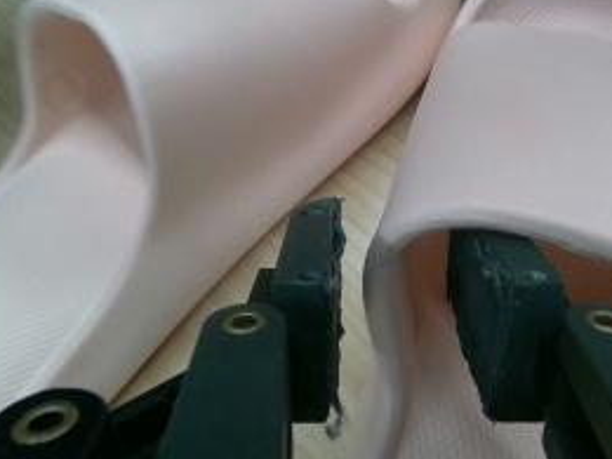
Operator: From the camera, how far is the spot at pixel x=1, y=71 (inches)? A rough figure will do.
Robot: 11in
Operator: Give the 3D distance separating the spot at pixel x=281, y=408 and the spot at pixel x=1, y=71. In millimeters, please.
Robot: 286mm
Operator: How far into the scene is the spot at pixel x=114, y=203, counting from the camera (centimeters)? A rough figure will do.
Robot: 19cm
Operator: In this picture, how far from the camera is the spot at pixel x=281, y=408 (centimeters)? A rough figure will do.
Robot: 6cm
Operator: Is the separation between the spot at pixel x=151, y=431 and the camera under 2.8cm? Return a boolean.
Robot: False
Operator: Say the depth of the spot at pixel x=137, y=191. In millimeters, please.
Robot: 186mm
